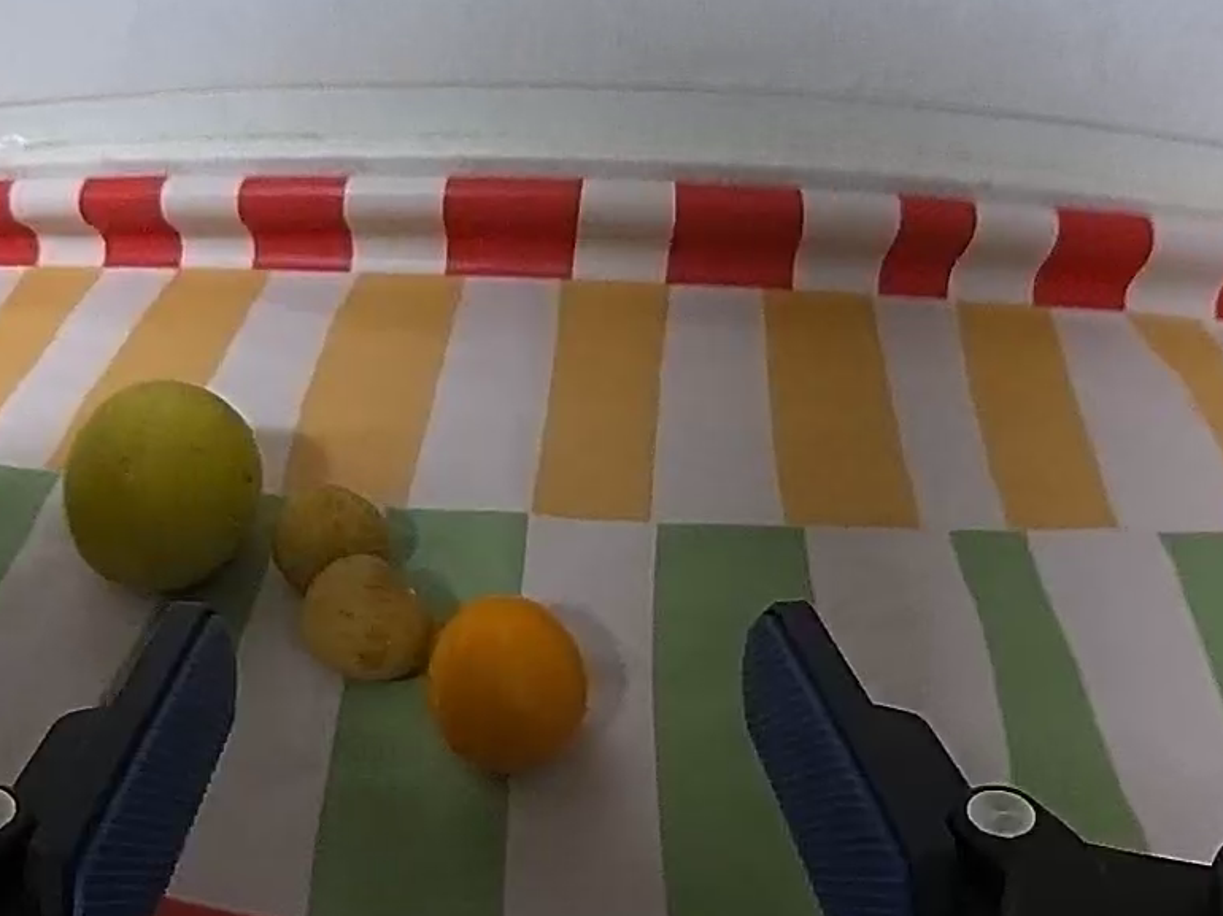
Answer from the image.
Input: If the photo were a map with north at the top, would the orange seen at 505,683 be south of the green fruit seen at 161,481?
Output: yes
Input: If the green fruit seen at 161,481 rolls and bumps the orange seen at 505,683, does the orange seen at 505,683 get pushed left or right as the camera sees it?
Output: right
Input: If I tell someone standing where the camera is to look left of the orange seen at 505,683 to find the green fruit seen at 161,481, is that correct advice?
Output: yes
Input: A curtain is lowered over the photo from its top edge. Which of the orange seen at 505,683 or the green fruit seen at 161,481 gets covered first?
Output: the green fruit
